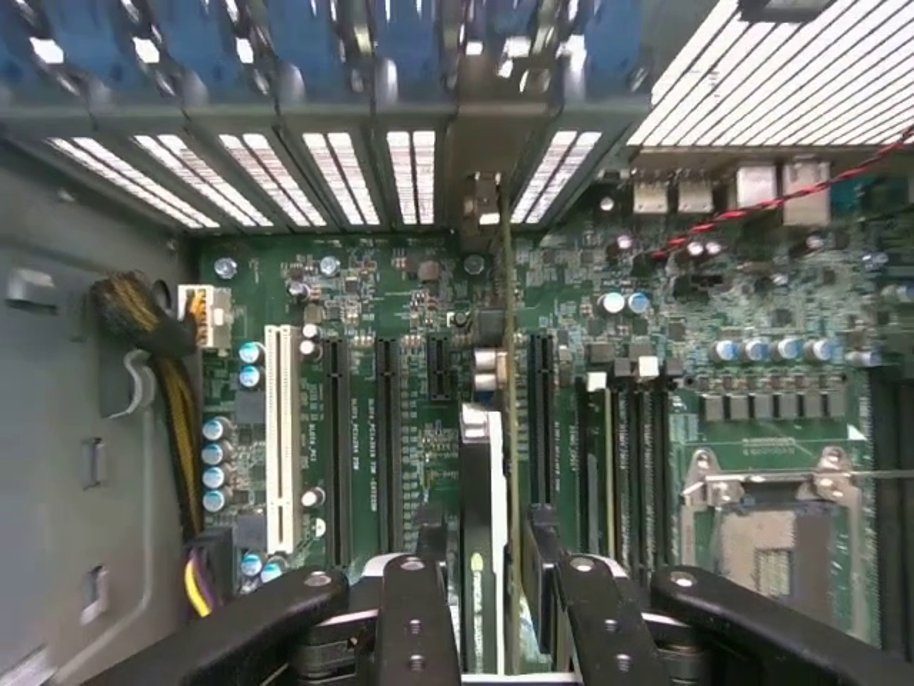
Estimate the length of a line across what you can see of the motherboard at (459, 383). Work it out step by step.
Physical size ≈ 27.7 cm
Opposite edges: (203, 363), (872, 416)
Size in pixels = √((872 − 203)² + (416 − 363)²) = 671 px
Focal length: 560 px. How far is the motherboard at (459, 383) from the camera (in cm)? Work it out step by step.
Distance from the camera = focal length × physical size / size in pixels = 560 × 27.7 / 671 = 23.1 cm
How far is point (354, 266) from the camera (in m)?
0.229
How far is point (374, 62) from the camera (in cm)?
11.7
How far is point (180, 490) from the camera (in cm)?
21.6
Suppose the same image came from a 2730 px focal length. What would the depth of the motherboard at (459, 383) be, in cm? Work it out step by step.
Distance from the camera = focal length × physical size / size in pixels = 2730 × 27.7 / 671 = 112.7 cm
